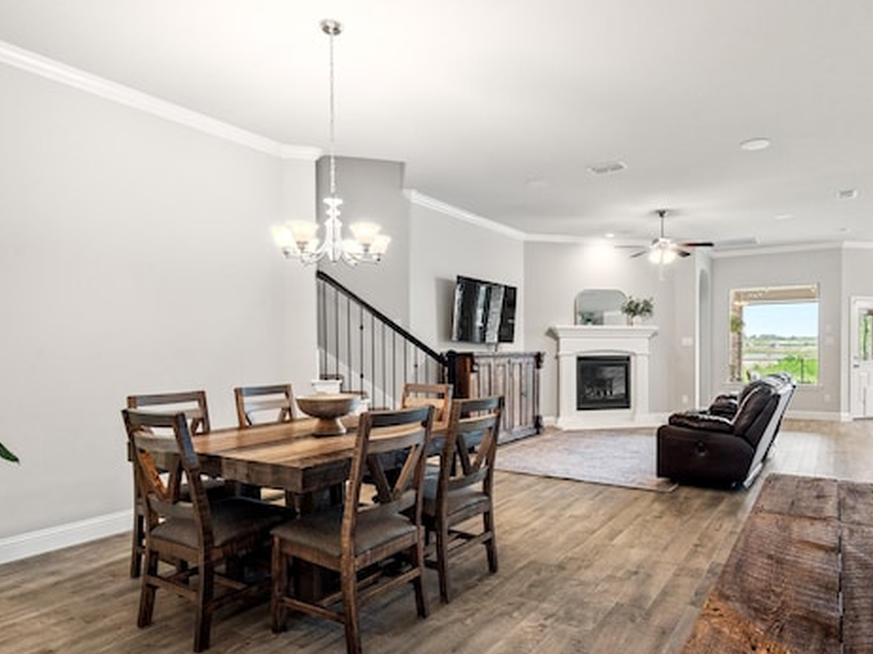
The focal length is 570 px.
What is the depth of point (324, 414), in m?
2.939
